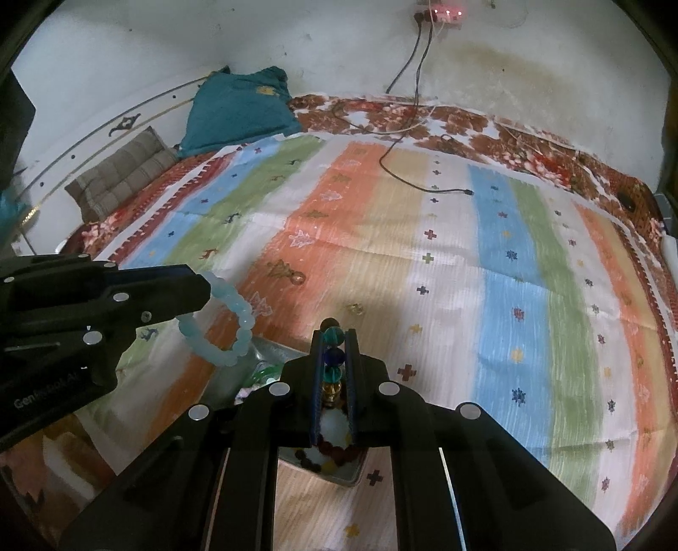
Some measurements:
Say which is more distant from the camera: point (440, 251) or point (534, 208). Seen from the camera, of point (440, 251) and point (534, 208) the further one is point (534, 208).
I'd like to know the distance between point (195, 395) and point (534, 208). (in centimeters) Point (534, 208) lies at a distance from point (195, 395) of about 68.6 cm.
How much distance separates the camera from point (220, 72) (centimeters)? From the look of it, point (220, 72) is 81.6 cm from the camera.
Which of point (378, 204) and point (151, 354) is at the front, depth-wise? Of point (151, 354) and point (378, 204), the one nearer the lens is point (151, 354).
